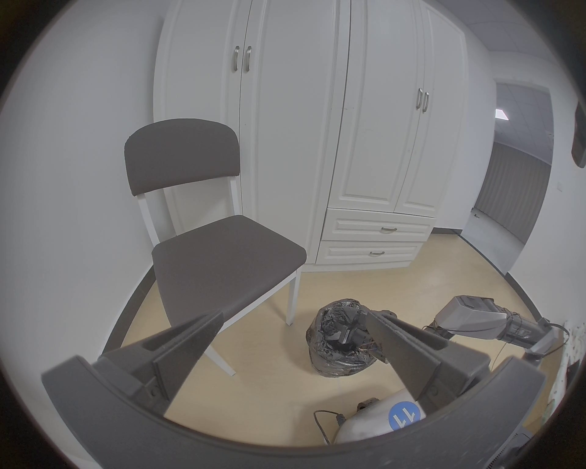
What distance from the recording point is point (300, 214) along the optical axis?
2.477 ft

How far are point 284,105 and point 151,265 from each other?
1100mm

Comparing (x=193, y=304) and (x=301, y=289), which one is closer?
(x=193, y=304)

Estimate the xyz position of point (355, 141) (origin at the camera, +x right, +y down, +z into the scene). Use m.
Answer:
(0.265, -0.394, 0.583)

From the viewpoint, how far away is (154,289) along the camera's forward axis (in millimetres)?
719

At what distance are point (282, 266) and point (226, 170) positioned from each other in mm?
405

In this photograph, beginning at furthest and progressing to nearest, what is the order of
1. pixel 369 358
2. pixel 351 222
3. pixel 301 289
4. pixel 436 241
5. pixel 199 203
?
pixel 436 241
pixel 301 289
pixel 351 222
pixel 199 203
pixel 369 358

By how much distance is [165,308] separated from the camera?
0.249 meters

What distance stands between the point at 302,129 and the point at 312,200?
312 mm

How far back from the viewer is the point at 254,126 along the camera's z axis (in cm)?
52.9

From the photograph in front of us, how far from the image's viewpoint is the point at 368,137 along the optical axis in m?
0.574

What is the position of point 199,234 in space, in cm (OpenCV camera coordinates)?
(-31.3, -0.3, 48.7)

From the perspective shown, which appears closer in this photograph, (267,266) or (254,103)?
(267,266)

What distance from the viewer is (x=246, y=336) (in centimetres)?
61.1

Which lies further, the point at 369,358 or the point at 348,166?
the point at 348,166

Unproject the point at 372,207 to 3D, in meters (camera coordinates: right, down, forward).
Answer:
(0.416, -0.141, 0.759)

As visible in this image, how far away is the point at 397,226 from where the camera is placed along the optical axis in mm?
825

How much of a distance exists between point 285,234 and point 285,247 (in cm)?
34.7

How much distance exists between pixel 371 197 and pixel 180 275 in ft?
2.717

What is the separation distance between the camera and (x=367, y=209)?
76.2 centimetres

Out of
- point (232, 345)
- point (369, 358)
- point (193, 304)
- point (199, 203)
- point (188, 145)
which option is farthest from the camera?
point (199, 203)

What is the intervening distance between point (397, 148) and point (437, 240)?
1.620 meters

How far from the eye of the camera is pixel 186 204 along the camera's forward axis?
26.20 inches
